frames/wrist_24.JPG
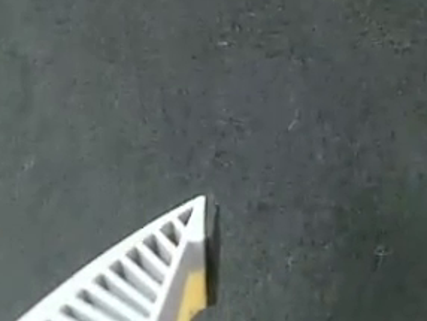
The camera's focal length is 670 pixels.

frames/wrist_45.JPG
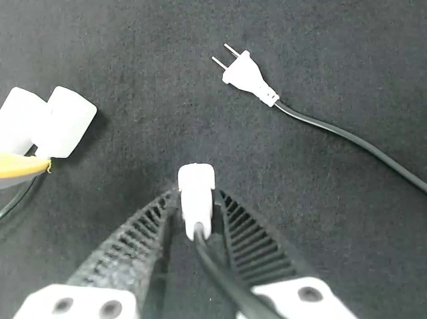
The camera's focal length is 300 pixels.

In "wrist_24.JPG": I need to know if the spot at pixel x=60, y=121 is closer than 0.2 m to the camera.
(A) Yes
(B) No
B
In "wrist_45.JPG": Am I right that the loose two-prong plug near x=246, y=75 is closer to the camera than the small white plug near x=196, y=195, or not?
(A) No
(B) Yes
A
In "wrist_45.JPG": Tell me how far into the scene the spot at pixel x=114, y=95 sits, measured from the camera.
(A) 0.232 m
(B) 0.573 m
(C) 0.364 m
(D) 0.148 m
A
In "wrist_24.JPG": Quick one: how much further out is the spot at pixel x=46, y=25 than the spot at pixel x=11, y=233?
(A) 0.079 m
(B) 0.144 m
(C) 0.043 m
C
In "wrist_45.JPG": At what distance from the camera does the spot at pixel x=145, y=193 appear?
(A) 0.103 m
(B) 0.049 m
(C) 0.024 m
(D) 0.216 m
D
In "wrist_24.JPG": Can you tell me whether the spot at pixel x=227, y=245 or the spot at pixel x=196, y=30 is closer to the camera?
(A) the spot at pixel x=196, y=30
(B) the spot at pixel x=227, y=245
B
